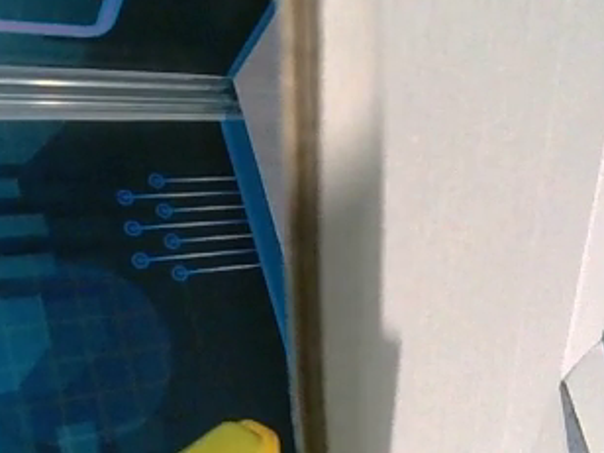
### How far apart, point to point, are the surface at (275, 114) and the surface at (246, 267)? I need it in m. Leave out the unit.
0.175

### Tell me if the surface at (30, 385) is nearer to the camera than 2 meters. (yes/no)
yes

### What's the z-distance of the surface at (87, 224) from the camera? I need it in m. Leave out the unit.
0.800

